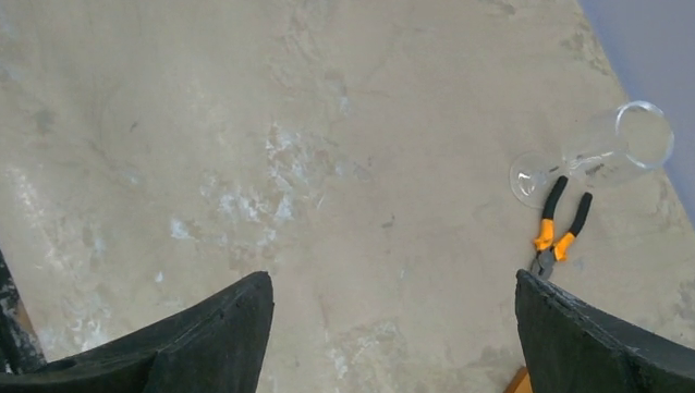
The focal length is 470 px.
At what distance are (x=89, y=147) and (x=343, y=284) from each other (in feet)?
0.911

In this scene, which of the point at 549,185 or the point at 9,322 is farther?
the point at 549,185

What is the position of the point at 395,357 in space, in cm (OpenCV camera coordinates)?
(5.0, 16.5, 48.0)

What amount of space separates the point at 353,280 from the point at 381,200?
8.9 centimetres

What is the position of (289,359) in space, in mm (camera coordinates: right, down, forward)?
(-55, 159, 466)

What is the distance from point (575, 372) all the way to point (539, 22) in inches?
23.20

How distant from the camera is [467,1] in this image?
1.878ft

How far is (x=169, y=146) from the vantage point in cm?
48.9

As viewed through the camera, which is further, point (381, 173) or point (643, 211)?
point (643, 211)

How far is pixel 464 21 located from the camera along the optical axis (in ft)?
1.857

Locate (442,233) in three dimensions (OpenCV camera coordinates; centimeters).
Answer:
(10.5, 4.1, 51.2)

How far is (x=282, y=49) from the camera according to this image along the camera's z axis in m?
0.525

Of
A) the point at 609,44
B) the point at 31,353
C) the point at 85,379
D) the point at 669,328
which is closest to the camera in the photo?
the point at 85,379

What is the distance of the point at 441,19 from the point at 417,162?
0.184 meters

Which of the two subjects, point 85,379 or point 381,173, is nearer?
point 85,379

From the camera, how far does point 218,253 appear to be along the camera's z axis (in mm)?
476

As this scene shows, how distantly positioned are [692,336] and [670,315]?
4.0cm

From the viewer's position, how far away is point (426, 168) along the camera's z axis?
523mm

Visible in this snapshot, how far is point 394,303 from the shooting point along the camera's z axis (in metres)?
0.490

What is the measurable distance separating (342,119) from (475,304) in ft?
0.814

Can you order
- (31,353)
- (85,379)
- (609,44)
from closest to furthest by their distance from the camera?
(85,379) < (31,353) < (609,44)

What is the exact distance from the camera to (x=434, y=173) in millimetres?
523

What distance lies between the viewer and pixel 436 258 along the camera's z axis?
0.505 metres
